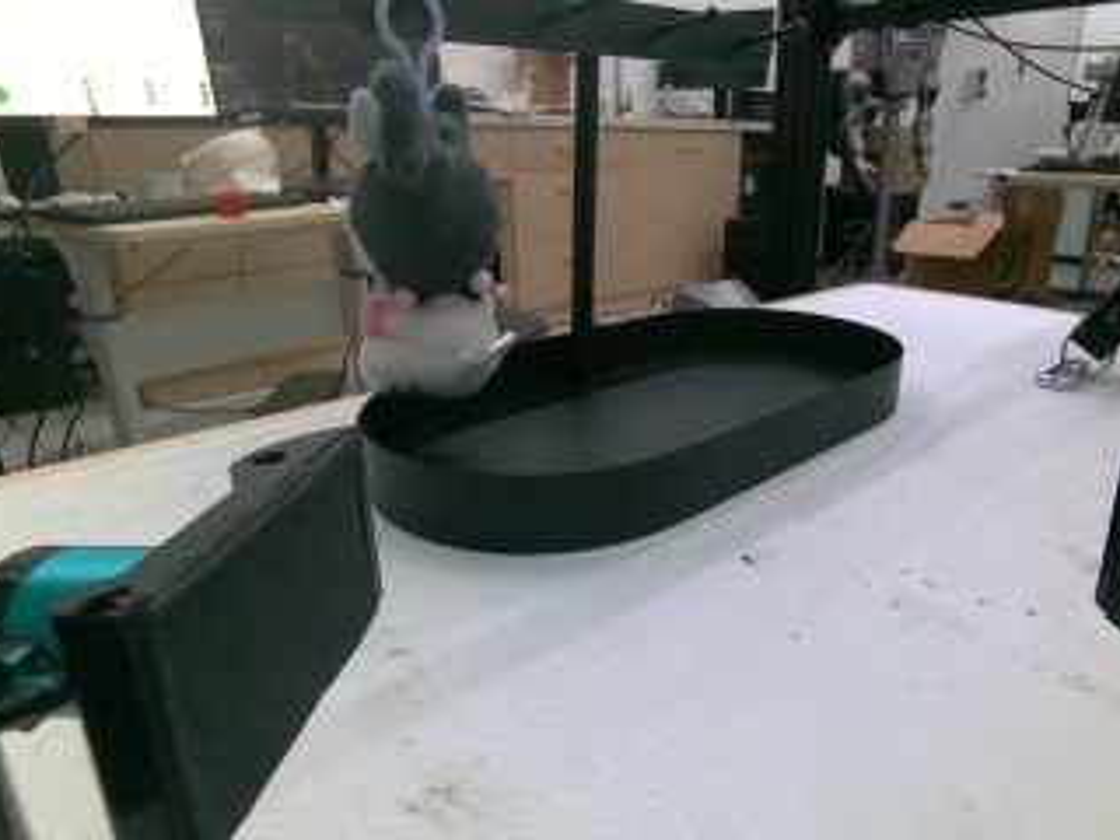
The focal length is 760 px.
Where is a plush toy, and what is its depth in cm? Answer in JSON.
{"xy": [421, 215], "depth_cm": 28.9}
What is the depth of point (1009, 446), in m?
0.360
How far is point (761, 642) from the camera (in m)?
0.216
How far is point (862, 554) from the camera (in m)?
0.263
